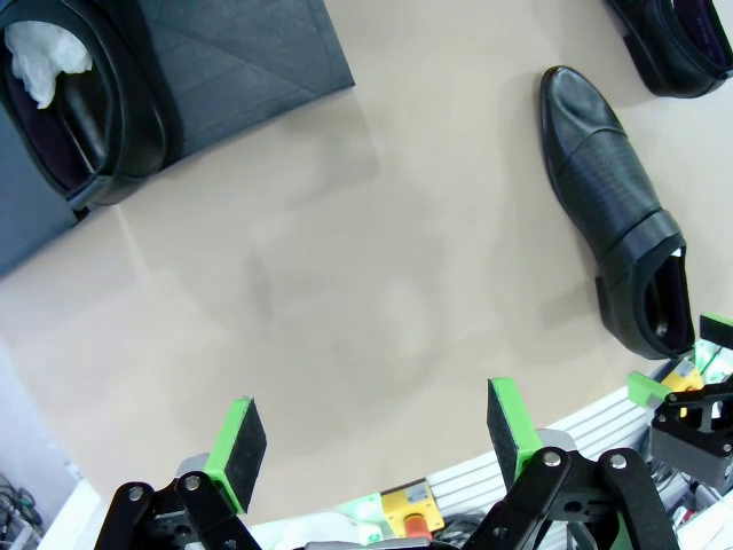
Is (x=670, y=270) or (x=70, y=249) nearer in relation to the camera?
(x=670, y=270)

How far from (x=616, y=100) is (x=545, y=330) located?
0.24 m

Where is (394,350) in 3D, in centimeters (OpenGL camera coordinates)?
(2.4, -6.1, -36.9)

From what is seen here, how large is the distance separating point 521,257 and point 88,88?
14.21 inches

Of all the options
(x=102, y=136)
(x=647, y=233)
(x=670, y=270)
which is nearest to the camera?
(x=102, y=136)

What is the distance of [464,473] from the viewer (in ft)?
1.92

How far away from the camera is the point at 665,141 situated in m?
0.33

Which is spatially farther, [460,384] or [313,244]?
[460,384]

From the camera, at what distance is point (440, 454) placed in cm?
40.6

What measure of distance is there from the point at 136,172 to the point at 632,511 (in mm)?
247

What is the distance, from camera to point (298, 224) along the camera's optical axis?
0.33 metres

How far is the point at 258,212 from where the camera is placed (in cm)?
32.8

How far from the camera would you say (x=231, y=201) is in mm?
324

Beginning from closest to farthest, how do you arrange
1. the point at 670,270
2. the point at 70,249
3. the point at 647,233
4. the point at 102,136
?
the point at 102,136 < the point at 647,233 < the point at 670,270 < the point at 70,249

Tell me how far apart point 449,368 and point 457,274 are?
0.297 ft

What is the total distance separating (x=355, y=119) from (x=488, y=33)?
0.14 m

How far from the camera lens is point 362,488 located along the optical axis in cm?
41.1

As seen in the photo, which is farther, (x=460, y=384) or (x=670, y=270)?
(x=460, y=384)

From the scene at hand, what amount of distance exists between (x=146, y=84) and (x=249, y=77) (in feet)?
0.22

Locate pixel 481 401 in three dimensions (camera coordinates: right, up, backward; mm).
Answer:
(113, -119, -392)

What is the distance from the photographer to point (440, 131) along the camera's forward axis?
32.2 centimetres

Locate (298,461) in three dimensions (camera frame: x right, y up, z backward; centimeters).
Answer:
(-7.2, -18.3, -39.5)

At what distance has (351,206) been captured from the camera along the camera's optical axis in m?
0.33
